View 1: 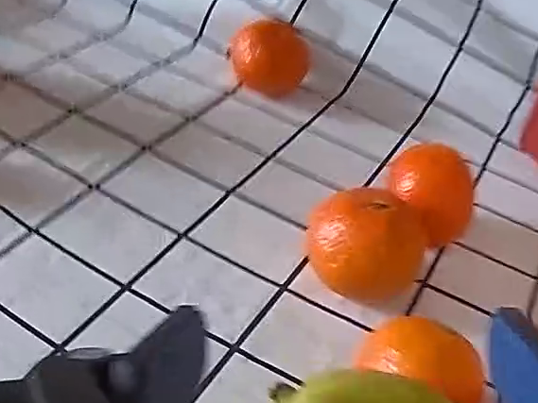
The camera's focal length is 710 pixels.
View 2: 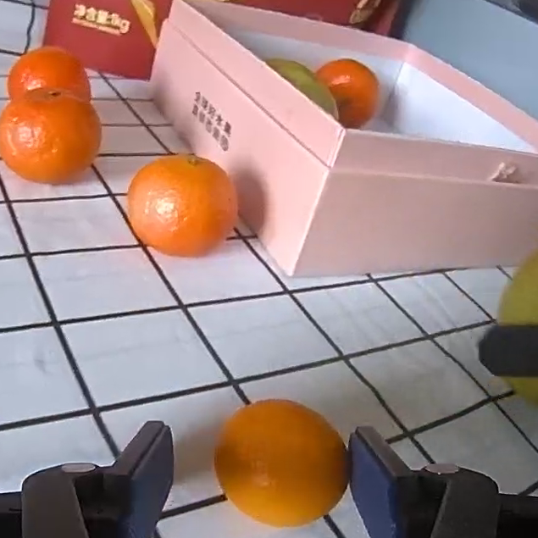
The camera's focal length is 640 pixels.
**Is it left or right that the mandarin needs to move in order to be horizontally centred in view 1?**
left

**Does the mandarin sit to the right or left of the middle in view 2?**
left

